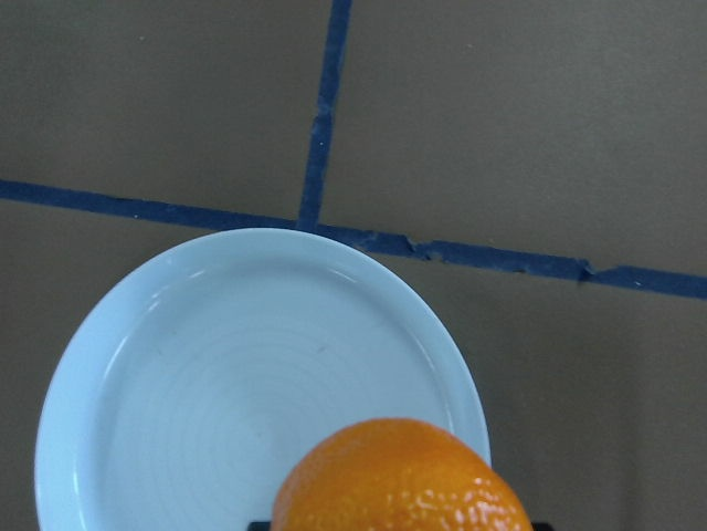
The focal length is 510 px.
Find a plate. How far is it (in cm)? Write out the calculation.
Location: (251, 342)
Opposite edges: (38, 435), (440, 322)
Size in pixels = sqrt((440 - 38)^2 + (435 - 322)^2) = 418 px
Real size ≈ 17.9 cm
Depth = focal length * real size / size in pixels = 510 * 17.9 / 418 = 21.8 cm
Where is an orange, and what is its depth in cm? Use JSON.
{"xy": [383, 475], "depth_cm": 13.2}
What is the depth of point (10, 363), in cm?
24.6
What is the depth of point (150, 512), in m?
0.224
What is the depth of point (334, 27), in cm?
25.6
